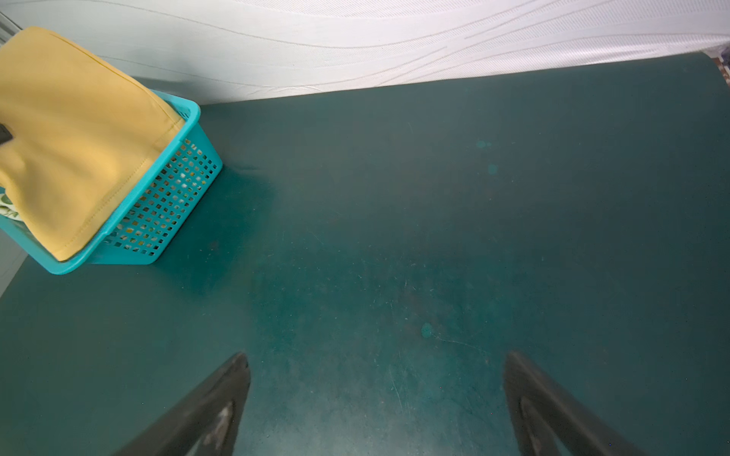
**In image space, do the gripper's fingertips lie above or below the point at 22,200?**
below

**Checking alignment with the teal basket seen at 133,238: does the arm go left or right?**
left

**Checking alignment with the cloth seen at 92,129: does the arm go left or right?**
left

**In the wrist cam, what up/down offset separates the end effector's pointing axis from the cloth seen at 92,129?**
1.6 in up

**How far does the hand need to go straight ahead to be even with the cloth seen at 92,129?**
10.9 in

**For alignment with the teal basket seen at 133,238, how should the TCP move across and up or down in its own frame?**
13.4 in left, 3.8 in down

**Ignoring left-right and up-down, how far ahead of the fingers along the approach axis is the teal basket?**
10.1 in

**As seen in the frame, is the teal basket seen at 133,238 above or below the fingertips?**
above

